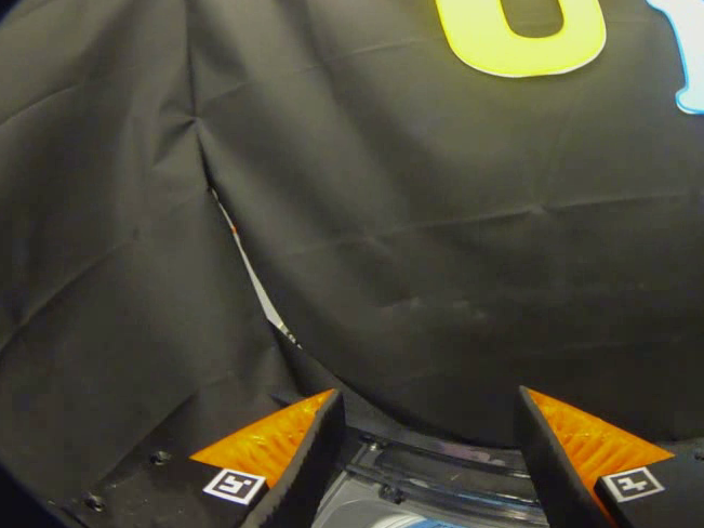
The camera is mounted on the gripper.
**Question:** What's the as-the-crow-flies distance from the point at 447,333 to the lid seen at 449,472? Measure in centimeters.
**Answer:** 42.3 centimeters

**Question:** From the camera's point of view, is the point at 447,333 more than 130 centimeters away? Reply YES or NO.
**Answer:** NO

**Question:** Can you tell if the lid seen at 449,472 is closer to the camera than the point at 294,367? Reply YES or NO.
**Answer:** YES

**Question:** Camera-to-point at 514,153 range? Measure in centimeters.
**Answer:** 53.4 centimeters

